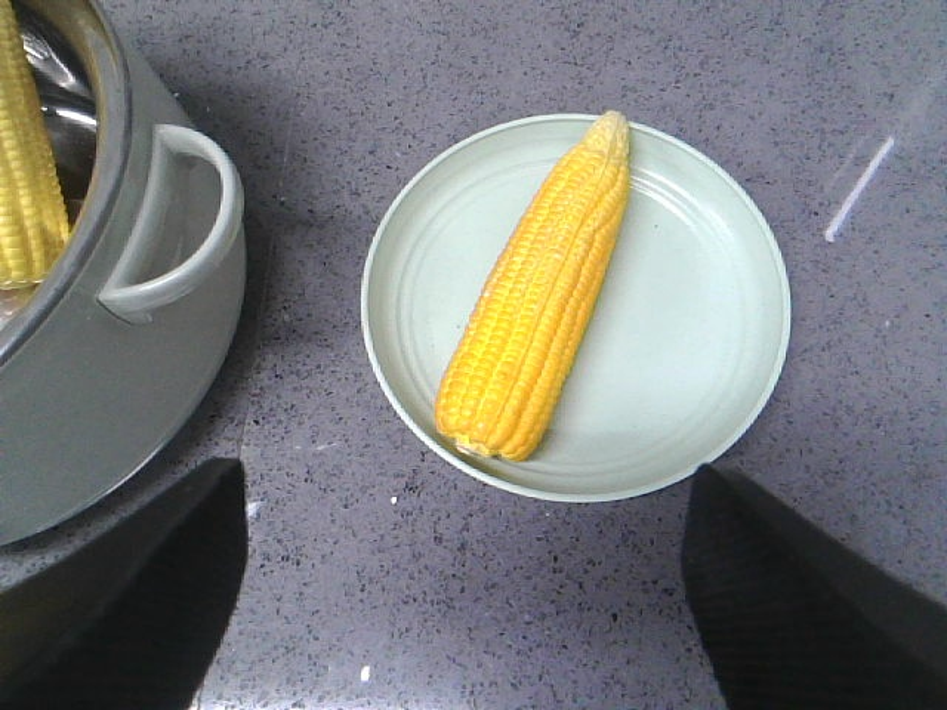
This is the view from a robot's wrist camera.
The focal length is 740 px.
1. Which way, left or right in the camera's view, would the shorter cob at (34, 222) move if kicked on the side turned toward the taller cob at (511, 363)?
left
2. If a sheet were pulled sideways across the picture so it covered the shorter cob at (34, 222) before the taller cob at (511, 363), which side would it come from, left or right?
left
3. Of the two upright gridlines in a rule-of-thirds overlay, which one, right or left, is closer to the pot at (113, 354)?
left
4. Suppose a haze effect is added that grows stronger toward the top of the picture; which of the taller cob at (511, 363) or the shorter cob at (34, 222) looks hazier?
the shorter cob
